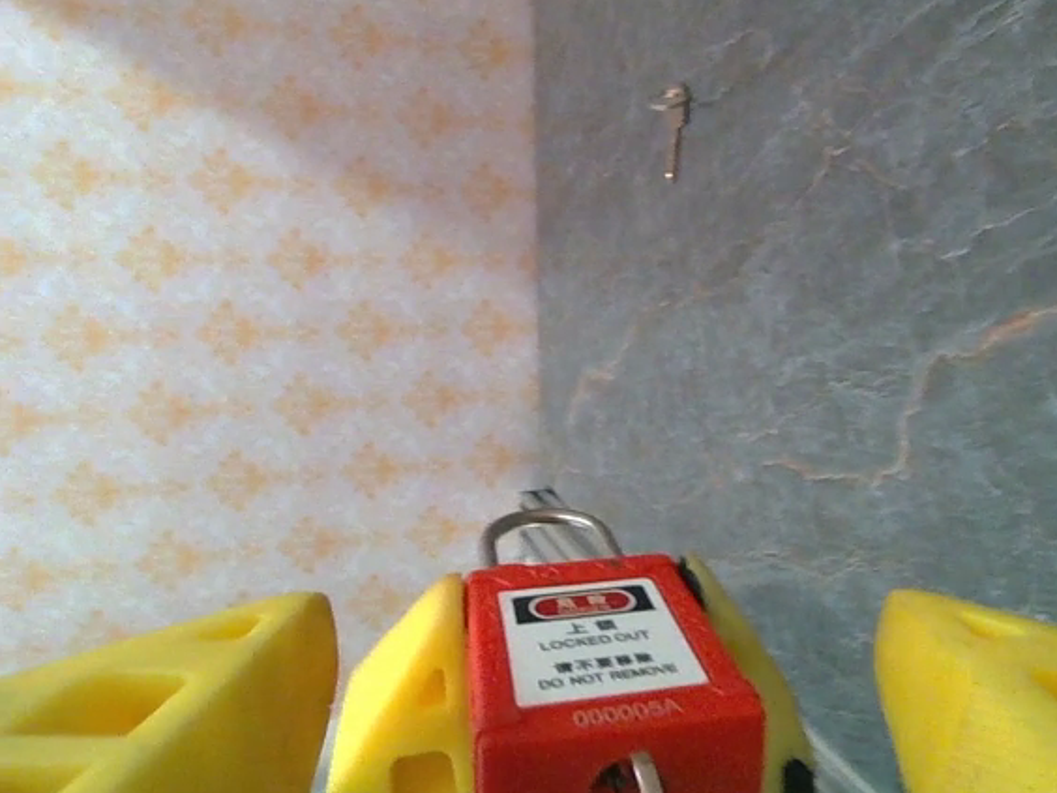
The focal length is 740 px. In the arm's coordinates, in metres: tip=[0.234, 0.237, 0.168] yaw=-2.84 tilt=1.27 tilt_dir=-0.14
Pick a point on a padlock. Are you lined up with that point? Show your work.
Padlock: pixel (606, 675)
Going straight down, the gripper lands: right of the image
Gap right in the image ≈ -0.007 m
Gap up in the image ≈ -0.010 m
Image right, in the arm's axes = (cos(yaw), sin(yaw)) = (cos(-2.84), sin(-2.84)) = (-0.955, -0.297)
Image up, in the arm's axes = (-sin(yaw), cos(yaw)) = (0.297, -0.955)
Move = gap right * image right + gap up * image up = -0.007 * (-0.955, -0.297) + (-0.010) * (0.297, -0.955) = (0.004, 0.012) m
New position = tip + move = (0.234, 0.237) + (0.004, 0.012) = (0.238, 0.249) m
Distance to move = sqrt(0.004^2 + 0.012^2) = 0.013 m
Lined up (within 0.02 m)? 0.013 < 0.02, so yes
